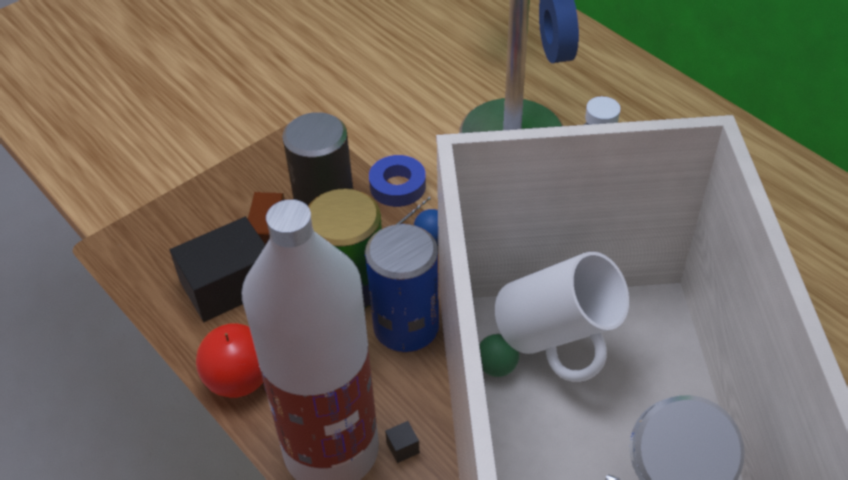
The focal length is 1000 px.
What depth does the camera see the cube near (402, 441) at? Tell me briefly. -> 887 millimeters.
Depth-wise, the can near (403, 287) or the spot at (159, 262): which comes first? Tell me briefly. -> The can near (403, 287) is in front.
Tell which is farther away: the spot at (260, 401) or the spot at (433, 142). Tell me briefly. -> It would be the spot at (433, 142).
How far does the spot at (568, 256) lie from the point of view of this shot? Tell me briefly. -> About 980 millimeters.
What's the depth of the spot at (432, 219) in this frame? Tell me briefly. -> 1042 millimeters.
